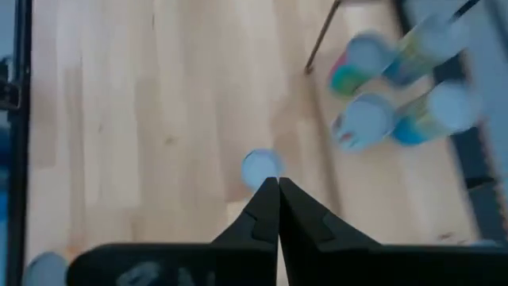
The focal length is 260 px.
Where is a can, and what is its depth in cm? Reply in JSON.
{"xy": [367, 56], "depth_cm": 36.3}
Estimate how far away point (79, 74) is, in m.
0.482
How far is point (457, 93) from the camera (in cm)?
33.7
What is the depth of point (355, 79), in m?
0.379
